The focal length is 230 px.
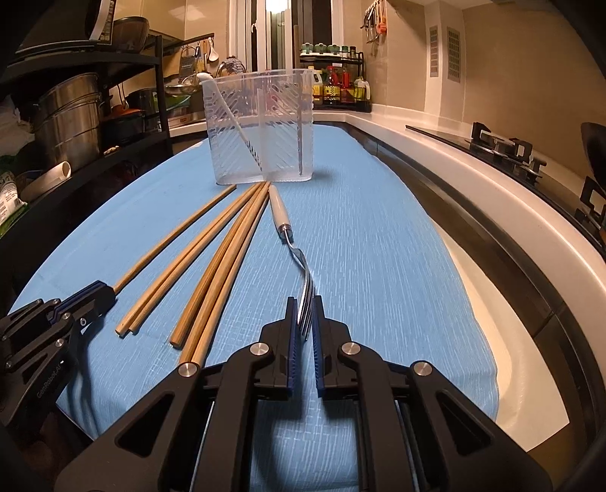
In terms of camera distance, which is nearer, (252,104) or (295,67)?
(252,104)

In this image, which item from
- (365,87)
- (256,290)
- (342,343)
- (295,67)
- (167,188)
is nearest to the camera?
(342,343)

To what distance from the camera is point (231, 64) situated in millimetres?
944

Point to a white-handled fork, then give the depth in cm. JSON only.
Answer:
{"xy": [280, 212], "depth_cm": 21.2}

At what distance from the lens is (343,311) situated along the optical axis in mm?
132

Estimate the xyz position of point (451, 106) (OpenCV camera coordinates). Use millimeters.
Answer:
(697, -659, 770)

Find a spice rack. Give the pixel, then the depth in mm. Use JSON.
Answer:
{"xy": [333, 87], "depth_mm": 1110}

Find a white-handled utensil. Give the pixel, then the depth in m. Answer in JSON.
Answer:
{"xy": [227, 110], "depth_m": 0.255}

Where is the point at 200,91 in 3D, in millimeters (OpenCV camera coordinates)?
(-651, -993, 1126)

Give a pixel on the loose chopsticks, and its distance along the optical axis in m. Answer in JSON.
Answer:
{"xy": [212, 265], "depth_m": 0.158}

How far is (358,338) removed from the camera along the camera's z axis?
116 mm

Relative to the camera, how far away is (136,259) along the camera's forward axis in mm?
175

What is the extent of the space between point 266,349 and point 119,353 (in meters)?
0.106

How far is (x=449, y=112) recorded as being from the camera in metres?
0.788

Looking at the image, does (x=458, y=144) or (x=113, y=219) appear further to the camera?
(x=458, y=144)

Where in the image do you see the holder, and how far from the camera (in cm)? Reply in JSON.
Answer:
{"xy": [261, 133], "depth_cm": 27.7}

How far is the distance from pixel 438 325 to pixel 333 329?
7.4 cm

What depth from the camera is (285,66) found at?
48.24 inches

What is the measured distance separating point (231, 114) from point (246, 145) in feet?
0.166

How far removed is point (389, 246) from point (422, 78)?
1.174m

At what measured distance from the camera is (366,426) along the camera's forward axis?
1.81 inches

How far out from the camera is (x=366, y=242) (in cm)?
19.0
